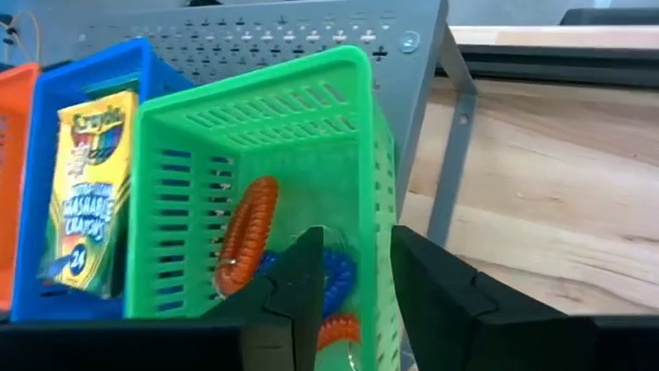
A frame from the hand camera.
Looking through the camera, the green basket near (256, 155) is about 18.7 centimeters away.
The grey perforated rack near (309, 35) and the green basket near (256, 155) sit about 6.9 centimeters from each other.
The estimated depth of the grey perforated rack near (309, 35) from the camera is 18.7 centimeters.
From the lens, the surface at (215, 278) is about 17.1 centimeters away.
The yellow-green crayon box near (90, 188) appears at a camera distance of 17.8 centimeters.
The surface at (63, 246) is at a depth of 18.2 centimeters.
The surface at (540, 170) sits 24.9 centimeters from the camera.
